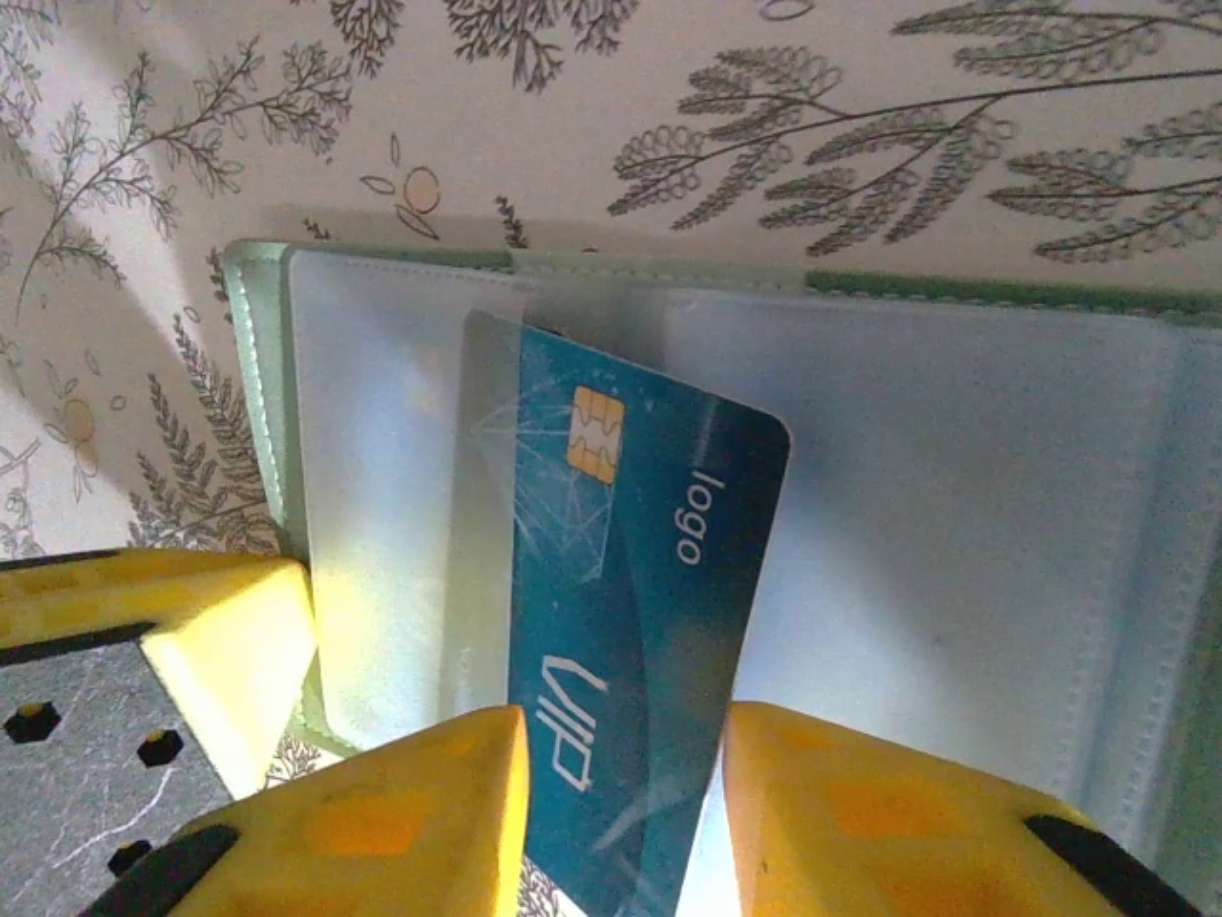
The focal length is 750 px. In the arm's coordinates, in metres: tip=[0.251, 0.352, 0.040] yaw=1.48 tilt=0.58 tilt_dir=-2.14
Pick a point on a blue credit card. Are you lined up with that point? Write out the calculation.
Blue credit card: at (632, 554)
Spot straight below the gripper: (652, 715)
Gap right in the picture ~ -0.002 m
Gap up in the picture ~ 0.022 m
Picture right, in the arm's axes = (cos(yaw), sin(yaw)) = (cos(1.48), sin(1.48)) = (0.091, 0.996)
Picture up, in the arm's axes = (-sin(yaw), cos(yaw)) = (-0.996, 0.091)
Move = gap right * picture right + gap up * picture up = -0.002 * (0.091, 0.996) + 0.022 * (-0.996, 0.091) = (-0.022, 0.000) m
Goal = tip + move = (0.251, 0.352) + (-0.022, 0.000) = (0.229, 0.352) m
Distance to move = sqrt((-0.022)**2 + 0.000**2) = 0.022 m
Lined up (within 0.02 m)? 0.022 >= 0.02, so no
